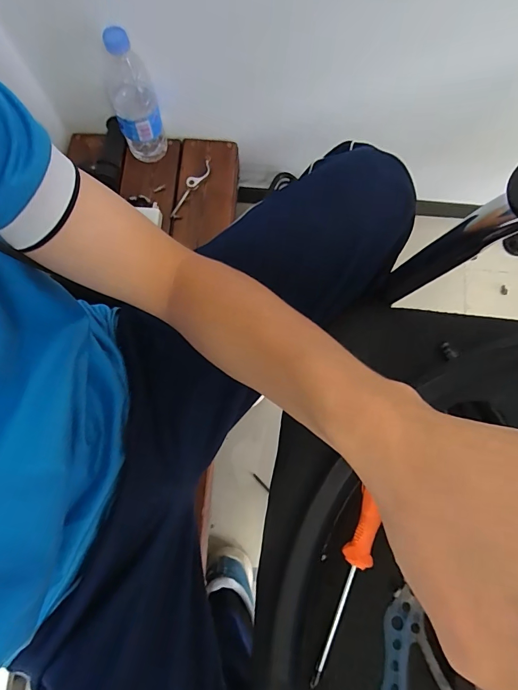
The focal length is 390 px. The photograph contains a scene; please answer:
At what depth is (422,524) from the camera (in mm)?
131

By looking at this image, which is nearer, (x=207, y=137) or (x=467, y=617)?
(x=467, y=617)

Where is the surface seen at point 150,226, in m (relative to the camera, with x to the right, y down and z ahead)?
(-0.084, -0.093, 0.304)

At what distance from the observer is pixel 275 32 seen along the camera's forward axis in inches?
16.03

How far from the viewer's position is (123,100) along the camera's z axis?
581 mm

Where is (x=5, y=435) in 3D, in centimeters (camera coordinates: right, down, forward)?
(-19.2, 6.8, 29.5)

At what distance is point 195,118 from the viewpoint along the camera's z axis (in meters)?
0.636

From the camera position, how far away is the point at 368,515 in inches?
12.90

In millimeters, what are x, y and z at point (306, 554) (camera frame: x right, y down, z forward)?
(42, 187, 348)

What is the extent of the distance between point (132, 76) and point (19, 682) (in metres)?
1.005

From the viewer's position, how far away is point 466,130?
654 millimetres

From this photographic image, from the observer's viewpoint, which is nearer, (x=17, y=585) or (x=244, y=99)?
(x=17, y=585)

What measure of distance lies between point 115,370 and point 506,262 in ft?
2.751

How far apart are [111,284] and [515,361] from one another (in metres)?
0.303

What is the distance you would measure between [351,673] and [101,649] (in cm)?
22.9

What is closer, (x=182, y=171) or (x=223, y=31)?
(x=223, y=31)

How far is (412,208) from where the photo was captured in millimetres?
350

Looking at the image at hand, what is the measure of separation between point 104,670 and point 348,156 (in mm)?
520

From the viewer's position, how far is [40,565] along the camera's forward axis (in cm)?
28.1

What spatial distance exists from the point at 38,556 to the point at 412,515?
27.7 cm

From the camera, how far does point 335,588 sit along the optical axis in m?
0.335

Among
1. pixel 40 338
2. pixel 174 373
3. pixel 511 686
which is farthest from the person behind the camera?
pixel 174 373

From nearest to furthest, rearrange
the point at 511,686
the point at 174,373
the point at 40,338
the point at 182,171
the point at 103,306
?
the point at 511,686 → the point at 40,338 → the point at 174,373 → the point at 103,306 → the point at 182,171
